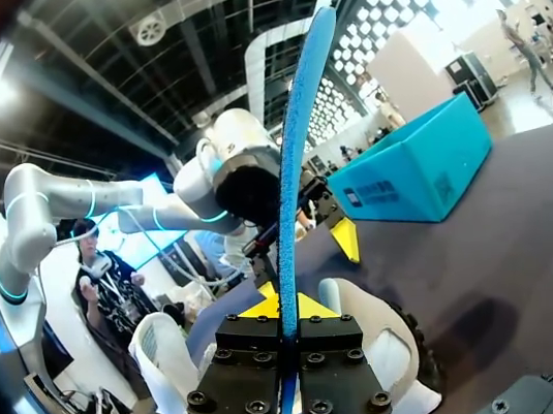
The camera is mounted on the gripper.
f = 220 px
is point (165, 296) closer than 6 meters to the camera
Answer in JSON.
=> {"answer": true}
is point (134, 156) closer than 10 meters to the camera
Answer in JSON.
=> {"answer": true}
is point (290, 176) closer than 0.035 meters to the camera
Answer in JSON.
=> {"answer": false}
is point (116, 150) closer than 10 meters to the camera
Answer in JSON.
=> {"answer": true}
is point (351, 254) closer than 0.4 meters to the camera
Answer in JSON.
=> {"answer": true}
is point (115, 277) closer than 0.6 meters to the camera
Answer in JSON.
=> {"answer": false}
